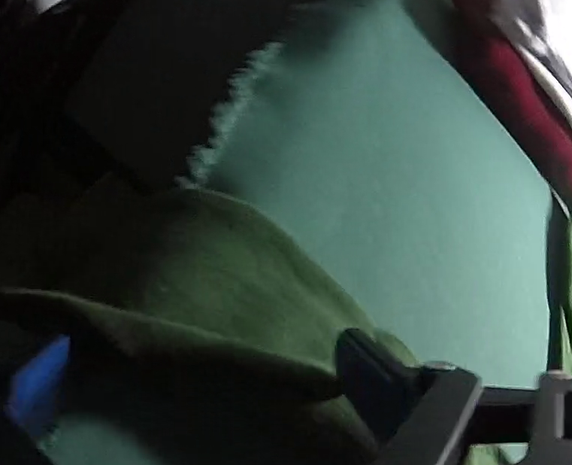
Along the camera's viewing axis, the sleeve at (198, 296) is 18 centimeters out.
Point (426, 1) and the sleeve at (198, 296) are 48 centimeters apart.
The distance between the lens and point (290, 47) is 33 centimeters.
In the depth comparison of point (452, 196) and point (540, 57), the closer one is point (452, 196).
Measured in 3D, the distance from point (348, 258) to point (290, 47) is 15 centimeters.
